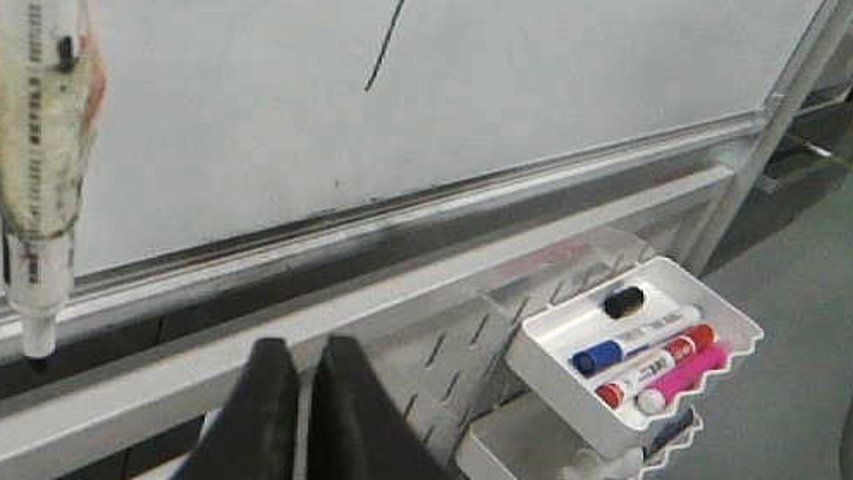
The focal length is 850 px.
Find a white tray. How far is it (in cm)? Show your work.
Location: (576, 324)
Opposite edges: (588, 292), (683, 405)
Apparent size = √((683 − 588)² + (405 − 292)²) = 148 px
Real size ≈ 9.4 cm
Distance = focal length × real size ÷ apparent size = 850 × 9.4 ÷ 148 = 54.0 cm
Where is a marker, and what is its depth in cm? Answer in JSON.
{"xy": [607, 353], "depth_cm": 52.4}
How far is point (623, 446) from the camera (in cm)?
46.3
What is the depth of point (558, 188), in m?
0.402
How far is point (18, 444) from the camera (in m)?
0.227
